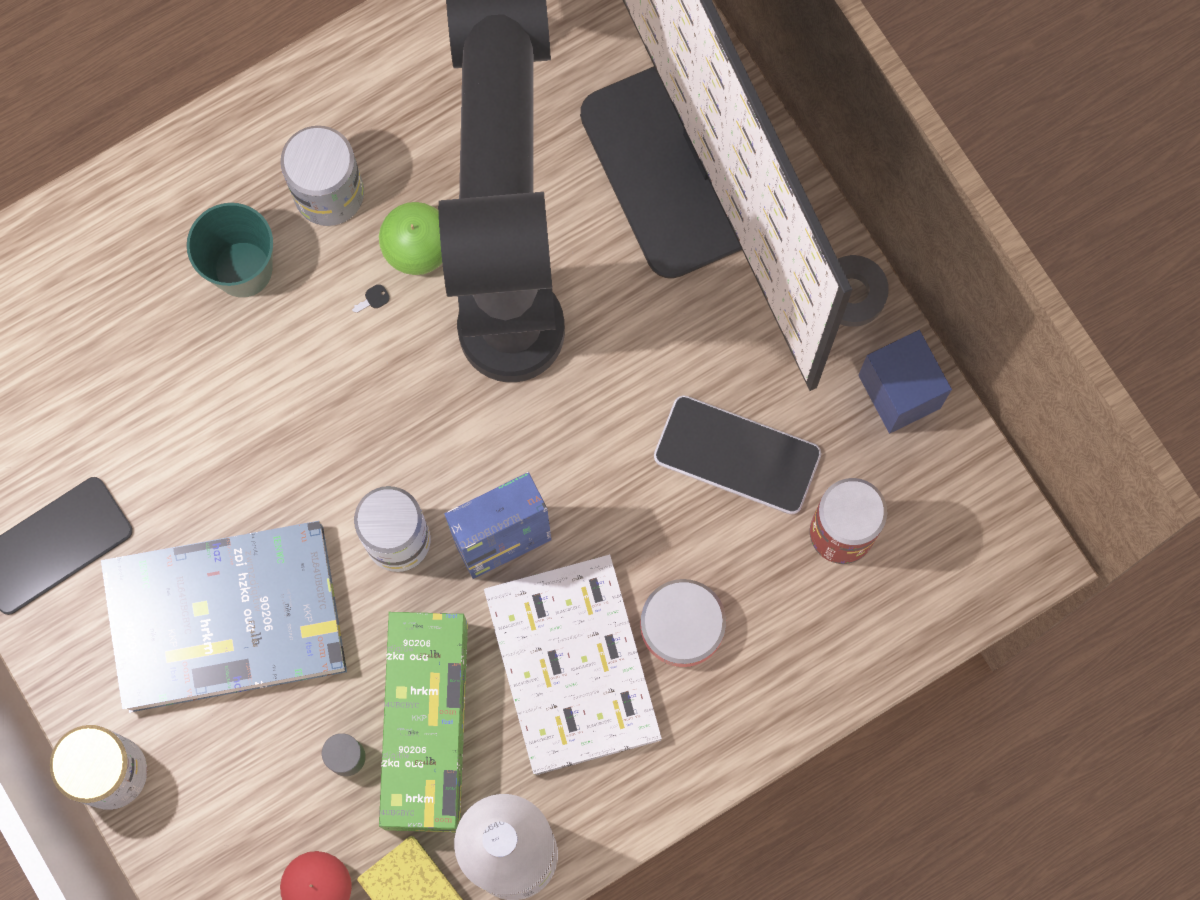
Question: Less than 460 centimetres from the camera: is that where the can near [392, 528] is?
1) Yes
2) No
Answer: 1

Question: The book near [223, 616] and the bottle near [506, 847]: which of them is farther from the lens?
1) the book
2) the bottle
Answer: 1

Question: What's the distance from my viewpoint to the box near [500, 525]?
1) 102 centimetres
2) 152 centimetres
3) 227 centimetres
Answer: 3

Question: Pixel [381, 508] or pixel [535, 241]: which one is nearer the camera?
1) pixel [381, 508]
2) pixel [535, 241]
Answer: 2

